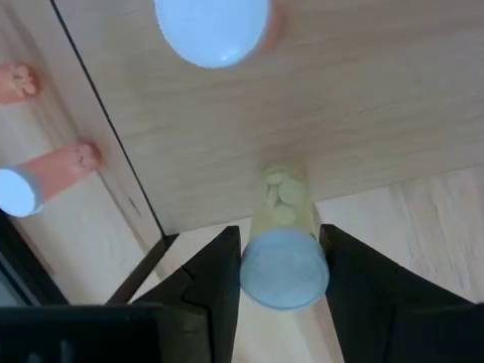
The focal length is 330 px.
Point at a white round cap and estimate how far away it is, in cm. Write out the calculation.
Location: (212, 29)
Opposite edges: (162, 33), (264, 33)
Apparent span = 264 - 162 = 102 px
Actual span ≈ 2.3 cm
Distance = focal length * actual span / apparent span = 330 * 2.3 / 102 = 7.4 cm
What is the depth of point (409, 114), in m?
0.128
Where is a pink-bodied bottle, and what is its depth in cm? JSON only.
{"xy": [24, 185], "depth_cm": 15.6}
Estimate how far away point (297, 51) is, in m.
0.125
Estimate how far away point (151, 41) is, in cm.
13.3
